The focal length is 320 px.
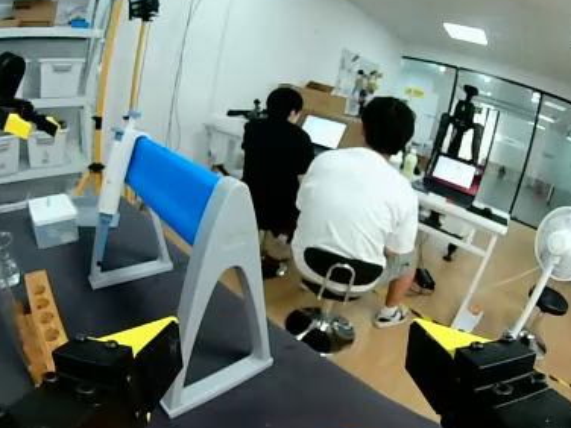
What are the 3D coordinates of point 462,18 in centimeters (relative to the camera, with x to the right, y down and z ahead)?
(222.8, -248.2, 305.8)

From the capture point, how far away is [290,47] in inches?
129.63

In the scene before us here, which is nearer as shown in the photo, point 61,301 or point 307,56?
point 61,301

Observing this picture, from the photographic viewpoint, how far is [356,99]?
181.25 inches

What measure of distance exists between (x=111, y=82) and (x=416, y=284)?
8.987 ft

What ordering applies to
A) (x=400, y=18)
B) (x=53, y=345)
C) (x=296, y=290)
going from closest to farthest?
(x=53, y=345)
(x=296, y=290)
(x=400, y=18)

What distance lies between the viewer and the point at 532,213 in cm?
423.4

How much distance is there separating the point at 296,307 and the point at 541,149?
497.9 cm

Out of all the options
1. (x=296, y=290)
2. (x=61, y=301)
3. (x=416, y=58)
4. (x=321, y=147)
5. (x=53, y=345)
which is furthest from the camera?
(x=416, y=58)

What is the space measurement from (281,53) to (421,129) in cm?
333.6

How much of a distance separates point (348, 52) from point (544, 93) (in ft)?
11.216

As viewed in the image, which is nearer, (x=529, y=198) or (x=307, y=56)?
(x=307, y=56)

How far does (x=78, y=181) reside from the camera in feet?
6.465

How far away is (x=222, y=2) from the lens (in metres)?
2.446

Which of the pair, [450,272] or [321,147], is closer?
[321,147]

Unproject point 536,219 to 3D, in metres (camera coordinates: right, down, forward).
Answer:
(4.219, 0.104, 4.182)

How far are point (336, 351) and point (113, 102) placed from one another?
7.452ft

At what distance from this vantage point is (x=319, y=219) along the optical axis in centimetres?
119.5

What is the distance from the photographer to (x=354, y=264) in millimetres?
1176

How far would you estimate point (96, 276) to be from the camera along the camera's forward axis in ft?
1.569

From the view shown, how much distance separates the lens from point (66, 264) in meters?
0.511

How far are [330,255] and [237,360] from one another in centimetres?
82.1

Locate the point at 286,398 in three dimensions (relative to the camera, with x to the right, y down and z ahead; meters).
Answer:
(-0.001, 0.235, 0.361)
